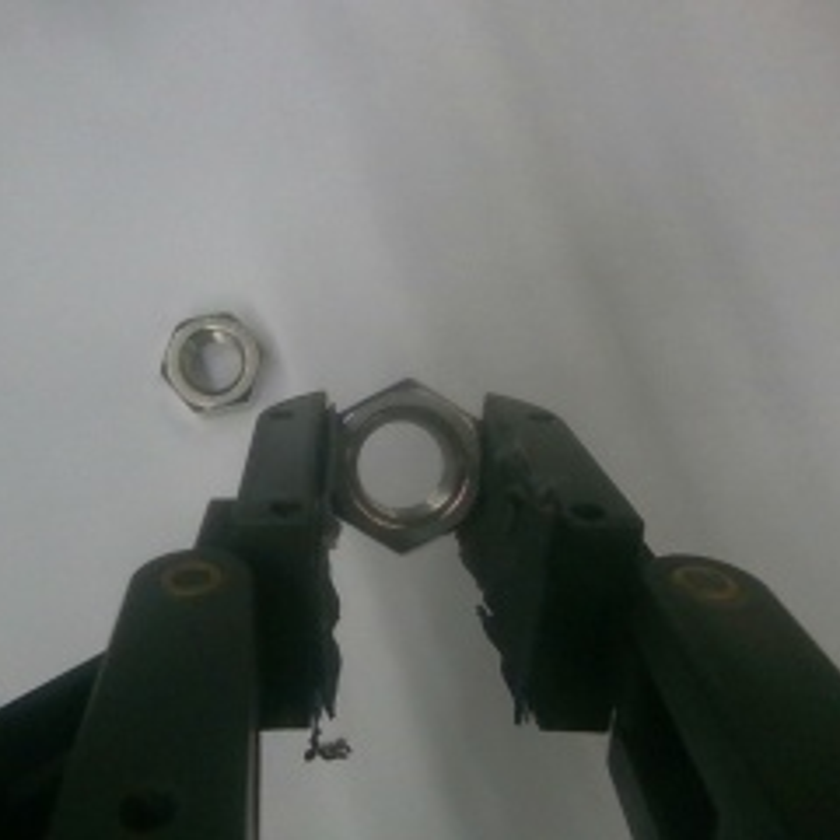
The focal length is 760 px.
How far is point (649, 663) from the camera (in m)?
0.068
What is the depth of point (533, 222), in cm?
18.5
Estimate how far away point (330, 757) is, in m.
0.171
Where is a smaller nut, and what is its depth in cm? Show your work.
Position in the image: (211, 330)
Endpoints: (211, 316), (211, 411)
Size in the image = 411 - 316 = 95 px
True size ≈ 2.1 cm
Depth = focal length × true size / size in the image = 760 × 2.1 / 95 = 16.8 cm
